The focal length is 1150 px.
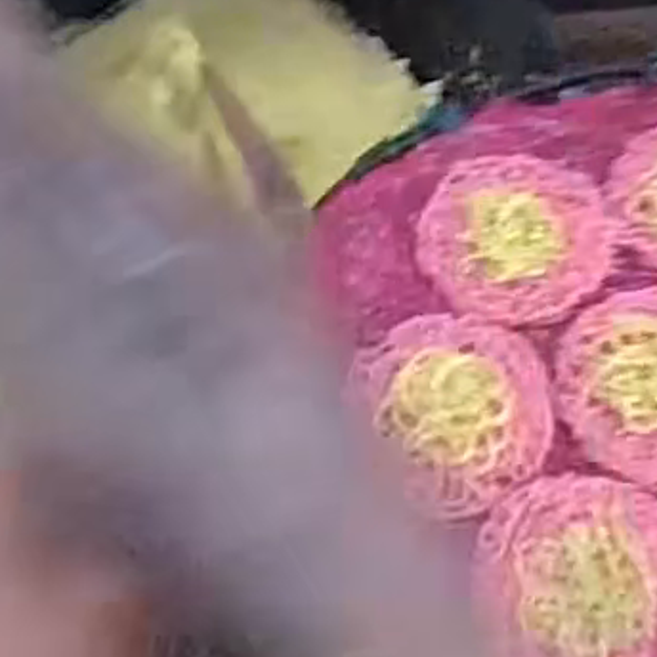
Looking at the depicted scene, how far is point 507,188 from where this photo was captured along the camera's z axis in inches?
19.31

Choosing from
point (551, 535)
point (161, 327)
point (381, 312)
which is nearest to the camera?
point (161, 327)

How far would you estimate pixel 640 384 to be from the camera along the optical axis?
44.2 cm

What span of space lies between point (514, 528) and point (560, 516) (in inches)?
0.70

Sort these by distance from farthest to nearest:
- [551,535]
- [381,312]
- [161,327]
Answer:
1. [381,312]
2. [551,535]
3. [161,327]

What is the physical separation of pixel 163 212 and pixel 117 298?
0.018 metres

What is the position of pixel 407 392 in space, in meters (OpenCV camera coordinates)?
(0.031, 0.024, 0.446)

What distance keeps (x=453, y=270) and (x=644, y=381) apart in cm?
8.7

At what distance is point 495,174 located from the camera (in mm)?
497

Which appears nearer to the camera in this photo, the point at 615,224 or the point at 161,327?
the point at 161,327

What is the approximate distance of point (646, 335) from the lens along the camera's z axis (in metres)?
0.454

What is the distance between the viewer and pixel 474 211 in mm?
483

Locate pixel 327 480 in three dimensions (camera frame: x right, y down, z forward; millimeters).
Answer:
(0, 27, 211)

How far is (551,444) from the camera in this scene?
44.3 centimetres

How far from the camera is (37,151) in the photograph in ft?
0.728

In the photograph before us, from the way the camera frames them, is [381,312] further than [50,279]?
Yes

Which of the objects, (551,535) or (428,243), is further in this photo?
(428,243)

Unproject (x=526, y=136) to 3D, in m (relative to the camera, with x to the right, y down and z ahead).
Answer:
(0.090, -0.087, 0.512)

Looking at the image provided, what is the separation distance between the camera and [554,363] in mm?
457

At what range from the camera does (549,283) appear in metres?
0.469

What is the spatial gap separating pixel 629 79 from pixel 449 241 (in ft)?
0.439

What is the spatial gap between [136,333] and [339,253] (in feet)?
0.877

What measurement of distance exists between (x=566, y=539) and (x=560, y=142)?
0.182 meters
